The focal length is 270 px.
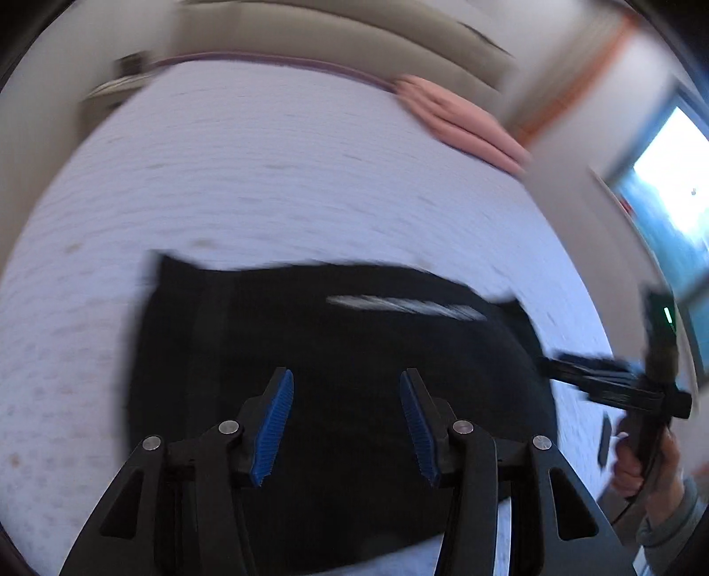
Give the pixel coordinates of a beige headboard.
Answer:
[336, 35]

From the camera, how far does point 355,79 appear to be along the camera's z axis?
1058 millimetres

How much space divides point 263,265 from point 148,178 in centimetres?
29.2

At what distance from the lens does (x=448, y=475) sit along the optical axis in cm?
6.1

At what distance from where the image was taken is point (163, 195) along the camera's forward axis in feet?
1.13

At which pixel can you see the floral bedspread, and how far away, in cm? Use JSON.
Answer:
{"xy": [283, 167], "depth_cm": 47.6}

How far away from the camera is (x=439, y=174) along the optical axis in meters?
0.72

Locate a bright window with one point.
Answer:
(673,177)

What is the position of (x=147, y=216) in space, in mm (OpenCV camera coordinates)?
(-305, -130, 317)

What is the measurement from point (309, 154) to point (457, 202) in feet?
1.32

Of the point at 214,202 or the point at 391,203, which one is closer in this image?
the point at 214,202

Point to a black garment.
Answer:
(336,354)

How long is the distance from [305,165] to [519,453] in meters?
0.56

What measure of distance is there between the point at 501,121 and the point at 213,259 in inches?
92.34

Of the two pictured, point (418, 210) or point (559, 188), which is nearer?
point (418, 210)

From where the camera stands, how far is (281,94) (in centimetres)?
69.0

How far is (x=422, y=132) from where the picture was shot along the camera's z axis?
910 millimetres

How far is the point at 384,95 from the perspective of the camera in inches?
41.70

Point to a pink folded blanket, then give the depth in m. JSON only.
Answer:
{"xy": [461, 120], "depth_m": 0.880}

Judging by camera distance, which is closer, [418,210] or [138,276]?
[138,276]

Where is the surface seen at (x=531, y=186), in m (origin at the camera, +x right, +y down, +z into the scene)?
(1.436, -0.908, 1.660)

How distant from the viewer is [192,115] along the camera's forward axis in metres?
0.48
